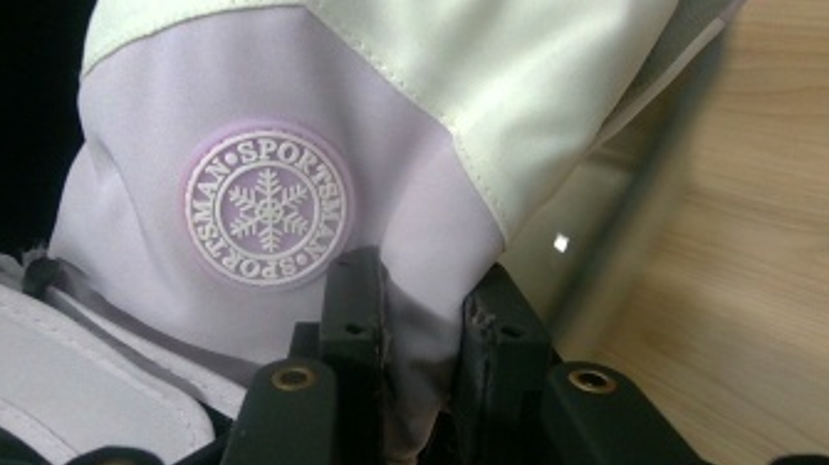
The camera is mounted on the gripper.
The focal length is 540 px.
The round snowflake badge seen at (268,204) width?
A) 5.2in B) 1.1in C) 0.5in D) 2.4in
B
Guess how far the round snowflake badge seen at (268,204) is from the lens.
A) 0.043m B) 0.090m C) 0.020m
B
